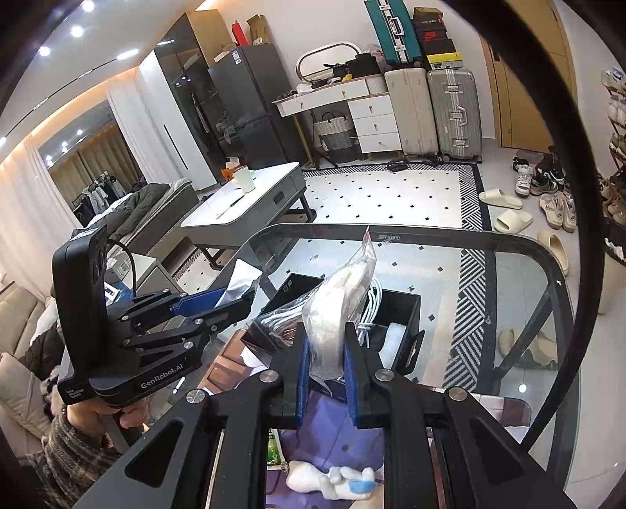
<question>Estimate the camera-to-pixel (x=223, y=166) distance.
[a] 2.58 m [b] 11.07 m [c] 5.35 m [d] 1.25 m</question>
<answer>a</answer>
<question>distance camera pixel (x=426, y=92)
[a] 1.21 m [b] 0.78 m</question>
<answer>a</answer>
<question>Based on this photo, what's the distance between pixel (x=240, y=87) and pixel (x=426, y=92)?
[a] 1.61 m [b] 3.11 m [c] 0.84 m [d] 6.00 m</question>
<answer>a</answer>
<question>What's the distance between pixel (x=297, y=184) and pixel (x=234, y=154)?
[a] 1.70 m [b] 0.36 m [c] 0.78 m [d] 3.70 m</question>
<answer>a</answer>
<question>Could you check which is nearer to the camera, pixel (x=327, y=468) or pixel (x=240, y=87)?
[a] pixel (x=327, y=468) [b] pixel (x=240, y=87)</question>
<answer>a</answer>
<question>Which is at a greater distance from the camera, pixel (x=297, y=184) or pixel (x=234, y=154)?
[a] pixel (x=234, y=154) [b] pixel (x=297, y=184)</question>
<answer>a</answer>
